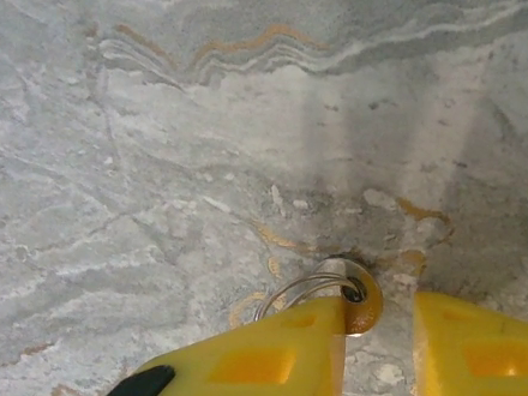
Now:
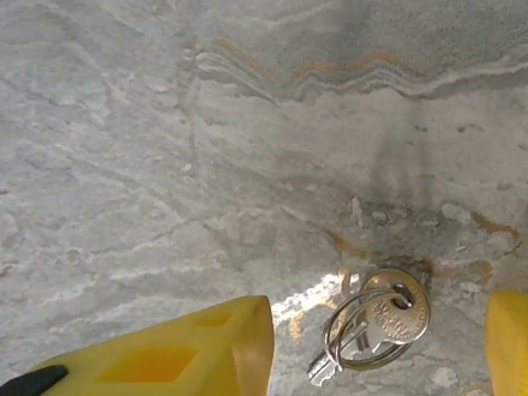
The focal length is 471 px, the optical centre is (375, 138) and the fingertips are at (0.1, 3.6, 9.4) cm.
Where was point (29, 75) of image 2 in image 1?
out of view
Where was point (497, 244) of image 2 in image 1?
[428, 231]
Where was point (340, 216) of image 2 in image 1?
[261, 206]
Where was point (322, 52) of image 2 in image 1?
[219, 30]
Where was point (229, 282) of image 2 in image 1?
[166, 277]
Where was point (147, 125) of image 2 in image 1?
[65, 119]
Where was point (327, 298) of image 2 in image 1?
[261, 292]
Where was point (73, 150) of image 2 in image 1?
[4, 148]
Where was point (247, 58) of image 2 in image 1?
[148, 42]
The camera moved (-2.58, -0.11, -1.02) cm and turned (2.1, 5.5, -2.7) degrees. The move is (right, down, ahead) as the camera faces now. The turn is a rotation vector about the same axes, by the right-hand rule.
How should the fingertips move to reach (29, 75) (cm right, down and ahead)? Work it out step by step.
Same point in image 1: out of view, so can't triangulate
Depth by eye ≈ 10.5 cm
Right of the camera = (x - centre x) * depth / focal length = (29 - 375) * 10.5 / 471 = -7.7 cm
Down from the camera = (y - centre y) * depth / focal length = (75 - 138) * 10.5 / 471 = -1.4 cm
From the fingertips = (right, down, depth) - fingertips = (-7.7, -1.4, 10.5) - (0.1, 3.6, 9.4) = (-7.8, -5.0, 1.1) cm
Would the fingertips close on that exact spot? no
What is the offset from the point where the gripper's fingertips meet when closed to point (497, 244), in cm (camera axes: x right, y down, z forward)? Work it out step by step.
Same point in image 1: (428, 231)
Lens distortion: small
Corrected for the turn = (428, 231) rotated by (-2.1, -5.5, 2.7) degrees = (378, 250)
Disparity in x = 378 - 497 = -119 px
Pixels from centre = 378 - 375 = 3 px
Depth = (focal length * move right - pixels from centre * move ahead) / disparity = (471 * (-2.58) - 3 * (-1.02)) / (-119) = (-1215.18 - (-3.06)) / (-119) = -1212.12 / (-119) = 10.2 cm
Right of the camera = (x - centre x) * depth / focal length = (497 - 375) * 10.2 / 471 = 2.6 cm
Down from the camera = (y - centre y) * depth / focal length = (244 - 138) * 10.2 / 471 = 2.3 cm
From the fingertips = (right, down, depth) - fingertips = (2.6, 2.3, 10.2) - (0.1, 3.6, 9.4) = (2.5, -1.3, 0.8) cm
Would the fingertips close on that exact spot? maybe
